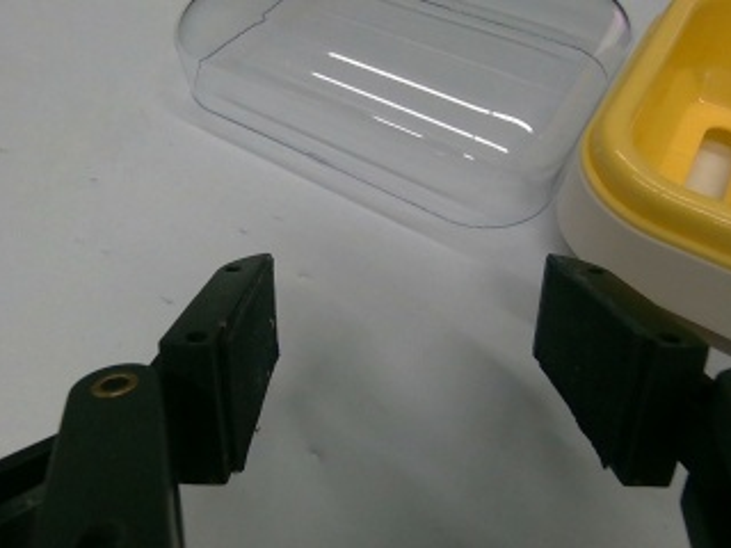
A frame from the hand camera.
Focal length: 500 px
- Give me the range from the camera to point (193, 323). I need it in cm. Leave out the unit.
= 7.1
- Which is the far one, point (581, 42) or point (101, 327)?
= point (581, 42)
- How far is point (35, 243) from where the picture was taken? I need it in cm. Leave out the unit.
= 13.8
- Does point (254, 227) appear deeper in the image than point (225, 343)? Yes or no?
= yes
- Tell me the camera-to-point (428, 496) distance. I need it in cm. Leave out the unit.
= 10.1
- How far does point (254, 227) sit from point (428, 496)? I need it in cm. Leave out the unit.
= 8.2
